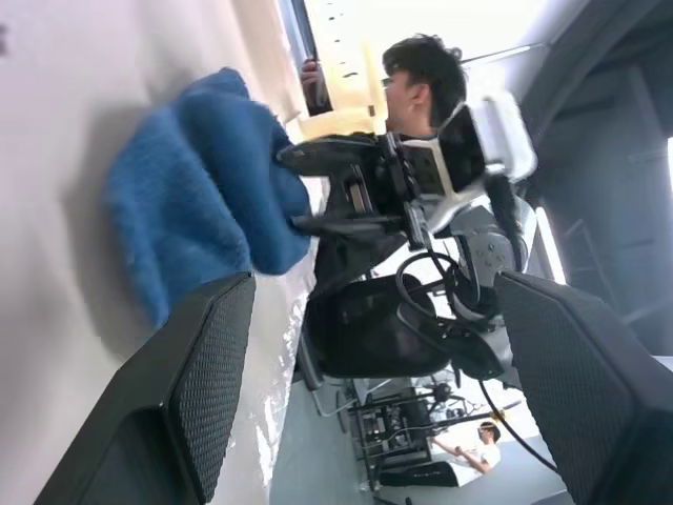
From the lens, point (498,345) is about 33.8 cm away.
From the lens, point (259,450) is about 17.9 cm away.
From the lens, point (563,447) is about 7.3 cm away.
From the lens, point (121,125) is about 13.0 cm away.
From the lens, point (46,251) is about 9.3 cm away.
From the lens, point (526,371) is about 8.8 cm away.
